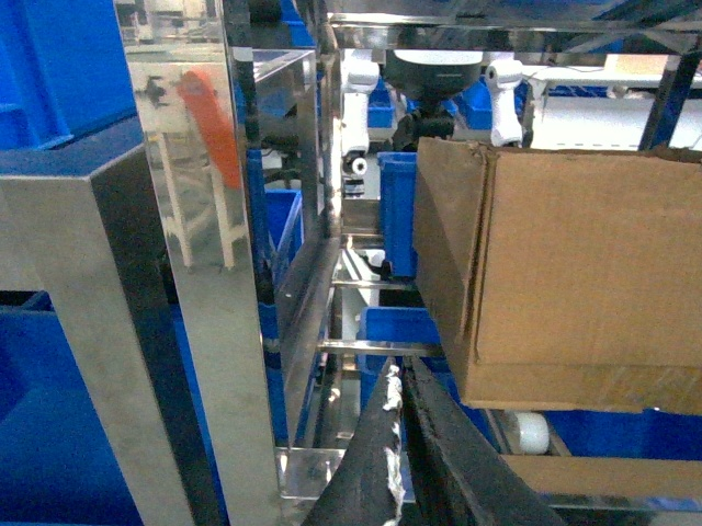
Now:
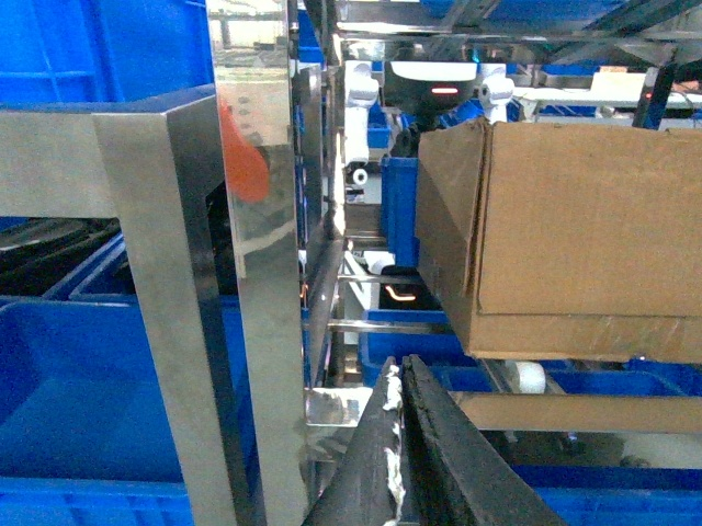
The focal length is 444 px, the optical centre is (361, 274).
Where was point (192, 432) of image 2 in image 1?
[155, 503]
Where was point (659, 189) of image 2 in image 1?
[686, 228]
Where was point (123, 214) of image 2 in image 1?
[52, 288]
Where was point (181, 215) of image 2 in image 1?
[120, 290]
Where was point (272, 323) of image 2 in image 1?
[236, 401]
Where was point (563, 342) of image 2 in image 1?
[570, 392]
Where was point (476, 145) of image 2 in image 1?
[477, 176]
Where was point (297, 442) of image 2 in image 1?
[272, 512]
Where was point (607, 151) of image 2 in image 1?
[627, 187]
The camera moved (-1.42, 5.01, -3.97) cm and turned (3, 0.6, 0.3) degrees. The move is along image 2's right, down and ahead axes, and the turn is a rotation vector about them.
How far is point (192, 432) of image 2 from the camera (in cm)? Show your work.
In image 1: (155, 503)
Lens distortion: small
Without the rotation = (155, 503) rotated by (-3, -0.6, -0.3) degrees = (144, 536)
Disparity in y = 536 - 432 = 104 px
Pixels from centre = 536 - 274 = 262 px
Depth = (focal length * move down - pixels from centre * move ahead) / disparity = (444 * 5.01 - 262 * (-3.97)) / 104 = (2224.44 - (-1040.14)) / 104 = 3264.58 / 104 = 31.4 cm
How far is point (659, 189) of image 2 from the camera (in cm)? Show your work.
In image 1: (686, 228)
Lens distortion: small
Without the rotation = (686, 228) rotated by (-3, -0.6, -0.3) degrees = (677, 250)
Disparity in y = 250 - 189 = 61 px
Pixels from centre = 250 - 274 = -24 px
Depth = (focal length * move down - pixels from centre * move ahead) / disparity = (444 * 5.01 - (-24) * (-3.97)) / 61 = (2224.44 - 95.28) / 61 = 2129.16 / 61 = 34.9 cm
